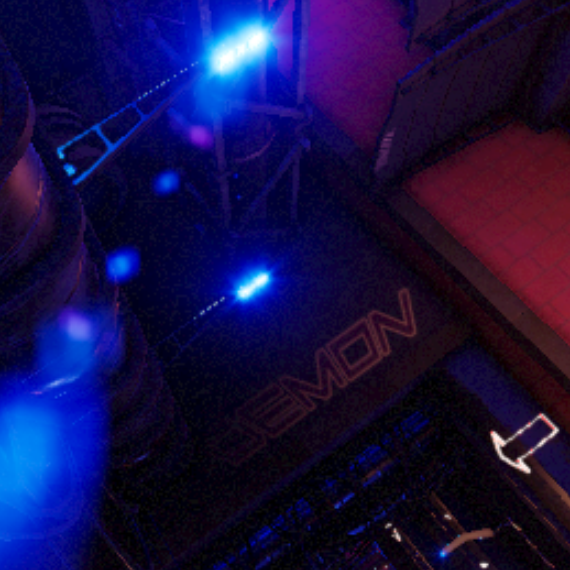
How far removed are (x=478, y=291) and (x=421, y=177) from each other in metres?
2.98

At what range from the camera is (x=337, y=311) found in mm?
17679

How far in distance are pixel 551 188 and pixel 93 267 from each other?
12359 mm

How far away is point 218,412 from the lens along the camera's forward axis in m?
16.6

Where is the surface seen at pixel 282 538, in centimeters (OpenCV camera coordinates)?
(-26, 631, 1882)

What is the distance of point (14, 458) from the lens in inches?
236

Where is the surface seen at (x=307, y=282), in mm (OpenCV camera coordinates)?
(391, -119, 18027)

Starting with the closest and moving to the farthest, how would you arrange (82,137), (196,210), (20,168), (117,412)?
(20,168) → (82,137) → (117,412) → (196,210)

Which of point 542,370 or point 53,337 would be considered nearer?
point 53,337

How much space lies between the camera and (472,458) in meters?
22.4

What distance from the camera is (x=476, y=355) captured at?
57.5 ft

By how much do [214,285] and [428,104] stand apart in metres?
6.87

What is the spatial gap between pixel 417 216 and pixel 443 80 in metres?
3.32

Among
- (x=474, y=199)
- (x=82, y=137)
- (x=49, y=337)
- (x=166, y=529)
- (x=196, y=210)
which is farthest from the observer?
(x=196, y=210)

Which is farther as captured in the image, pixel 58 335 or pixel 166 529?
pixel 166 529

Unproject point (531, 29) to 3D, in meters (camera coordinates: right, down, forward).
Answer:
(4.69, -5.10, 14.69)

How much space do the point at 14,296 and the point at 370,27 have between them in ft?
50.7

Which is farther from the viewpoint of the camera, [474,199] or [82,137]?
[474,199]

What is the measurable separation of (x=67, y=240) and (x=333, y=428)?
38.0 feet

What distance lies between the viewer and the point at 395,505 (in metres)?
21.0

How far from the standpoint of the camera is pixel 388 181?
16.3m

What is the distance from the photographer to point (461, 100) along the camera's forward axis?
15.4m

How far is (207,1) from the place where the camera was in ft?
31.9
